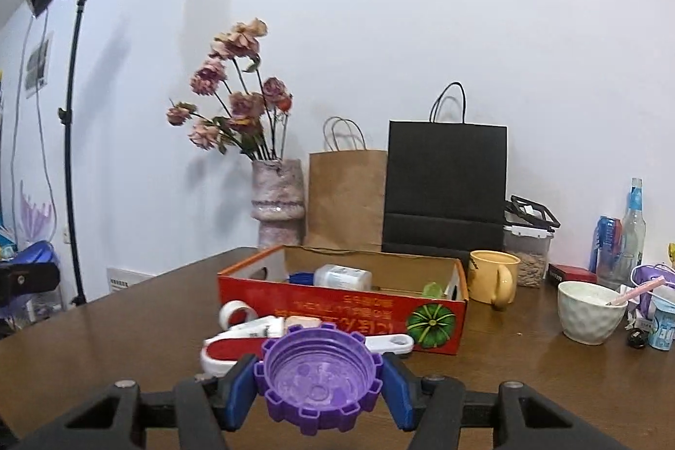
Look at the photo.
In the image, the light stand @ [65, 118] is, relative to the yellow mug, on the left.
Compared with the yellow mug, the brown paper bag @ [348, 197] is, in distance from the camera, farther.
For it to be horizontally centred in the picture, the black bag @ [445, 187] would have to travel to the left.
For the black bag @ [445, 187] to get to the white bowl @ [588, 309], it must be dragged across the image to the right.
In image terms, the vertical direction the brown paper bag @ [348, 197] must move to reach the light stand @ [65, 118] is up.
